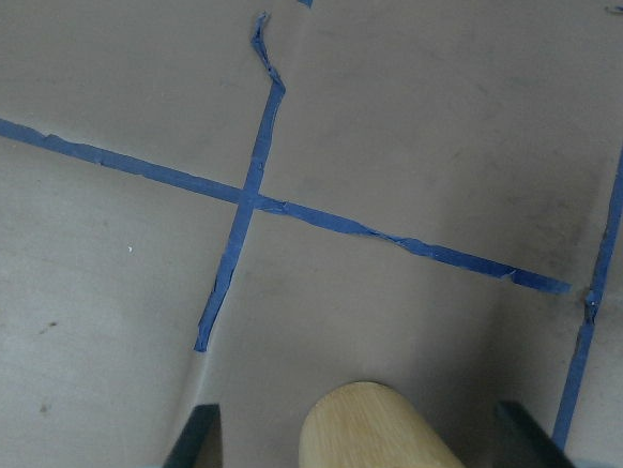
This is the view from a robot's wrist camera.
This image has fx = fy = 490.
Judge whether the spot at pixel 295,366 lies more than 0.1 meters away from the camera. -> yes
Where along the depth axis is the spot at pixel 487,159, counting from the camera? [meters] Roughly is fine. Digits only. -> 0.32
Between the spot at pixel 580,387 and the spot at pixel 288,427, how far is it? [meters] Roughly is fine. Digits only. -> 0.19
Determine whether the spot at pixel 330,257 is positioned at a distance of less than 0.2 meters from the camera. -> no
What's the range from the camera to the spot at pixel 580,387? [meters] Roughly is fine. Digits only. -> 0.32
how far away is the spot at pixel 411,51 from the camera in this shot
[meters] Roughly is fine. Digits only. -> 0.33
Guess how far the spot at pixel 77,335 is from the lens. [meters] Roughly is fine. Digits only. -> 0.31
